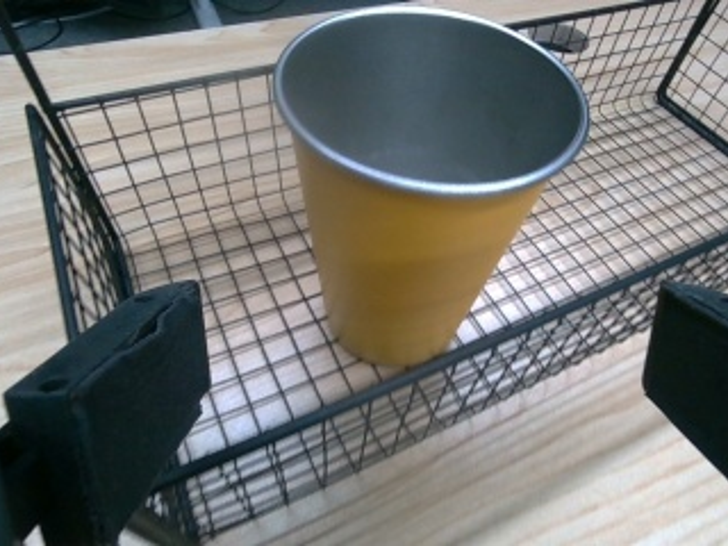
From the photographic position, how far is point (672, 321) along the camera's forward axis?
8.1cm

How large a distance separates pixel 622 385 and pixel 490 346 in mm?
116

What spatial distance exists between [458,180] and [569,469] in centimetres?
11.9

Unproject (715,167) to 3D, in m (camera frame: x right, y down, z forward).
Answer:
(0.220, -0.066, 0.301)

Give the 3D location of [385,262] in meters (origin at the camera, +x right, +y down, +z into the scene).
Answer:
(0.006, -0.003, 0.138)

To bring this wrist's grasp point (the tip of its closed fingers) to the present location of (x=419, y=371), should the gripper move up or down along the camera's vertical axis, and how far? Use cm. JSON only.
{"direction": "down", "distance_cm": 1.8}

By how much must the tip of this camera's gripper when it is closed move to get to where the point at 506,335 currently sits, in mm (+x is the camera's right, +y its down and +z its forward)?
(24, 10, 16)

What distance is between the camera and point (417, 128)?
18.6 cm

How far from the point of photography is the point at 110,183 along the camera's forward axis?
10.21 inches

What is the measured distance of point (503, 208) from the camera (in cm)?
12.0

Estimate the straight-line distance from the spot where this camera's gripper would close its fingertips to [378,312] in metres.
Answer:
0.054

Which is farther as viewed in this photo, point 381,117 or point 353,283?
point 381,117

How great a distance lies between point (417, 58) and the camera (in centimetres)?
16.7

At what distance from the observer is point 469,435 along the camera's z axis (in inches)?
7.55

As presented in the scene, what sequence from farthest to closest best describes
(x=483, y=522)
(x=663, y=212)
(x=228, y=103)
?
(x=228, y=103) > (x=663, y=212) > (x=483, y=522)

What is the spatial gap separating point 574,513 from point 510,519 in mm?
24

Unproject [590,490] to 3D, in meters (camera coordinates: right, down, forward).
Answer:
(0.085, 0.082, 0.182)

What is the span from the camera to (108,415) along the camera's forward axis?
0.063 m

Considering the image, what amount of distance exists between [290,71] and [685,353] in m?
0.117

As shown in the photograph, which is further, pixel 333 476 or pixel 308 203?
pixel 333 476

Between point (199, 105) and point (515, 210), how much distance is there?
0.243 m

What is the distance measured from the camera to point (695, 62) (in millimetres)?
380

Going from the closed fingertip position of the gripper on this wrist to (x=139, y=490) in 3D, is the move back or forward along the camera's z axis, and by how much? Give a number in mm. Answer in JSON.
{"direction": "back", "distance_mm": 42}

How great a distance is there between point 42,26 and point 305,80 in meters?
1.818

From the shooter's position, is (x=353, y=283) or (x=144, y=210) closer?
(x=353, y=283)

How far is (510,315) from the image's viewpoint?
0.225 metres

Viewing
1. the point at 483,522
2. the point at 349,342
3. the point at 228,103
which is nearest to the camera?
the point at 483,522
